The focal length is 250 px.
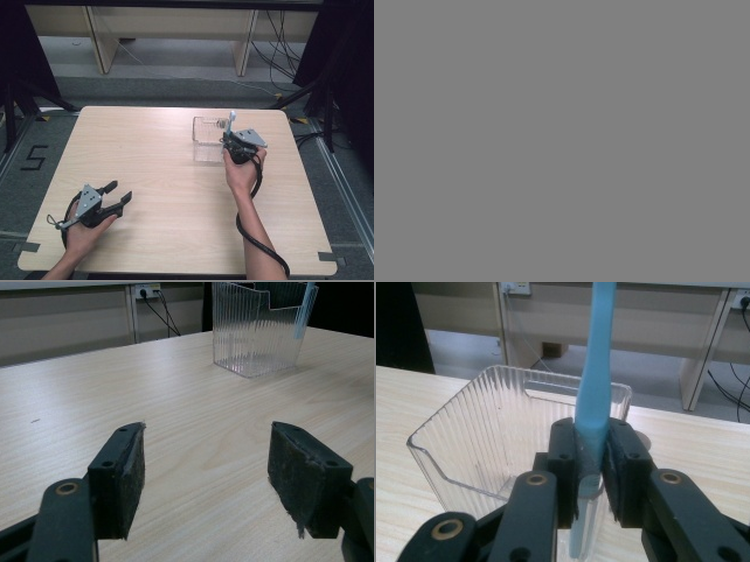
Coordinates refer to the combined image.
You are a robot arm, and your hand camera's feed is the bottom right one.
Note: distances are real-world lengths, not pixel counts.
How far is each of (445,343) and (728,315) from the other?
7.466 ft

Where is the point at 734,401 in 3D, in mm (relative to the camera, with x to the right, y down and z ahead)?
(1057, -126, 1549)

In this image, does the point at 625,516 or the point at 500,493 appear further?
the point at 500,493

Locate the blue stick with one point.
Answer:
(597, 381)

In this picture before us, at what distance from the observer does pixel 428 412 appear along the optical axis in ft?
1.151

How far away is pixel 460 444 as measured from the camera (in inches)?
7.01

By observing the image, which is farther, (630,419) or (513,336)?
(513,336)

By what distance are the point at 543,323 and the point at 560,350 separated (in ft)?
1.861

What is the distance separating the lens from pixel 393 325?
1158mm

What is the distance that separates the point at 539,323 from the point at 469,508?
1458 millimetres

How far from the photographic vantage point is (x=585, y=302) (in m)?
1.331

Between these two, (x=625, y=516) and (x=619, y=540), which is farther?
(x=619, y=540)

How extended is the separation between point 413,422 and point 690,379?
4.820ft

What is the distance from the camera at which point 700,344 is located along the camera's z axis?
127.6 cm

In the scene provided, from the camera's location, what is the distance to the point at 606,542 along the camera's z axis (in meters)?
0.201

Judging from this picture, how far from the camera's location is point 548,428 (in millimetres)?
209

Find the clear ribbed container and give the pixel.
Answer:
[476,440]

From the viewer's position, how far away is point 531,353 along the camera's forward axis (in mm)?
1825

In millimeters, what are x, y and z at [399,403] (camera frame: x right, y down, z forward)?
(-237, -26, 369)
